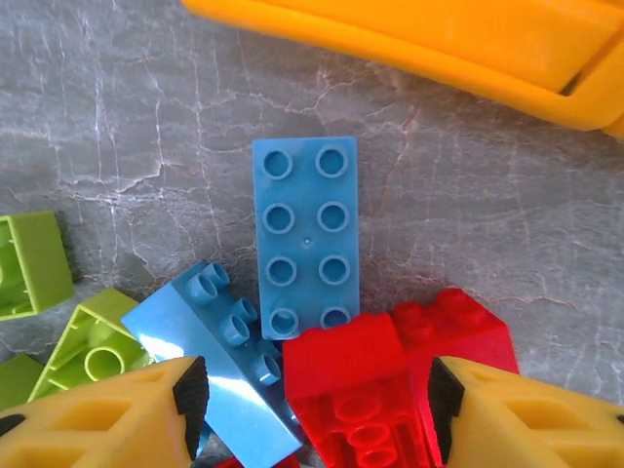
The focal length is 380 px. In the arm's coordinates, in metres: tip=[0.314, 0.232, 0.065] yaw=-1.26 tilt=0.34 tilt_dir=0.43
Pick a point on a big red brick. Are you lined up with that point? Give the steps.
Big red brick: at (361, 381)
Spot straight below the gripper: (318, 359)
Gap right in the image ≈ 0.011 m
Gap up in the image ≈ -0.005 m
Image right, in the arm's axes = (cos(yaw), sin(yaw)) = (cos(-1.26), sin(-1.26)) = (0.306, -0.952)
Image up, in the arm's axes = (-sin(yaw), cos(yaw)) = (0.952, 0.306)
Move = gap right · image right + gap up · image up = 0.011 · (0.306, -0.952) + (-0.005) · (0.952, 0.306) = (-0.001, -0.012) m
Goal = tip + move = (0.314, 0.232) + (-0.001, -0.012) = (0.313, 0.220) m
Distance to move = √((-0.001)² + (-0.012)²) = 0.012 m
Lined up (within 0.02 m)? 0.012 < 0.02, so yes
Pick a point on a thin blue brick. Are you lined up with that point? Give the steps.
Thin blue brick: at (229, 362)
Spot straight below the gripper: (318, 359)
Gap right in the image ≈ -0.027 m
Gap up in the image ≈ -0.005 m
Image right, in the arm's axes = (cos(yaw), sin(yaw)) = (cos(-1.26), sin(-1.26)) = (0.306, -0.952)
Image up, in the arm's axes = (-sin(yaw), cos(yaw)) = (0.952, 0.306)
Move = gap right · image right + gap up · image up = -0.027 · (0.306, -0.952) + (-0.005) · (0.952, 0.306) = (-0.013, 0.024) m
Goal = tip + move = (0.314, 0.232) + (-0.013, 0.024) = (0.301, 0.256) m
Distance to move = √((-0.013)² + 0.024²) = 0.027 m
Lined up (within 0.02 m)? 0.027 ≥ 0.02, so no
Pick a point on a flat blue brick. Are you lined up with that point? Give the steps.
Flat blue brick: at (304, 237)
Spot straight below the gripper: (318, 359)
Gap right in the image ≈ -0.005 m
Gap up in the image ≈ 0.030 m
Image right, in the arm's axes = (cos(yaw), sin(yaw)) = (cos(-1.26), sin(-1.26)) = (0.306, -0.952)
Image up, in the arm's axes = (-sin(yaw), cos(yaw)) = (0.952, 0.306)
Move = gap right · image right + gap up · image up = -0.005 · (0.306, -0.952) + 0.030 · (0.952, 0.306) = (0.027, 0.014) m
Goal = tip + move = (0.314, 0.232) + (0.027, 0.014) = (0.341, 0.246) m
Distance to move = √(0.027² + 0.014²) = 0.030 m
Lined up (within 0.02 m)? 0.030 ≥ 0.02, so no
